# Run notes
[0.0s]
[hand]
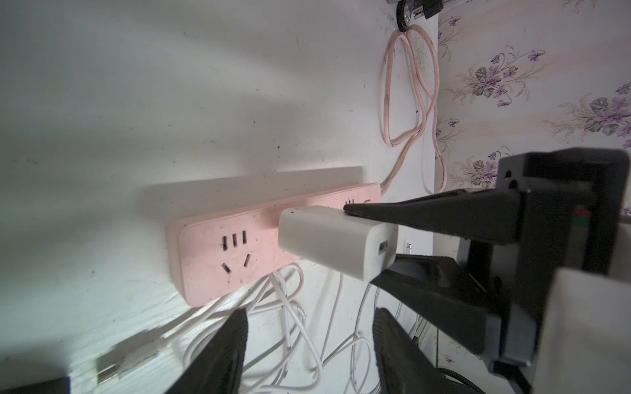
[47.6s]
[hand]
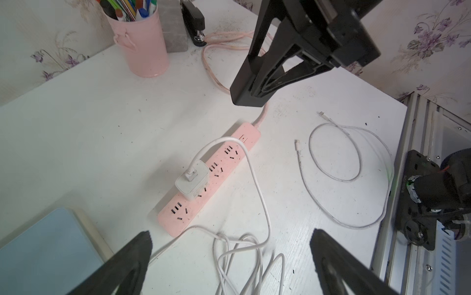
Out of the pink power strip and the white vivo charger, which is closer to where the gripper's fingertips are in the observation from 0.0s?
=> The white vivo charger
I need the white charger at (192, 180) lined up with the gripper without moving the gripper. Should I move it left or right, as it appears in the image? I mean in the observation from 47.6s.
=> Right
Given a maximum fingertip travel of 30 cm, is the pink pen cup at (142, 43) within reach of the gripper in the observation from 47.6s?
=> No
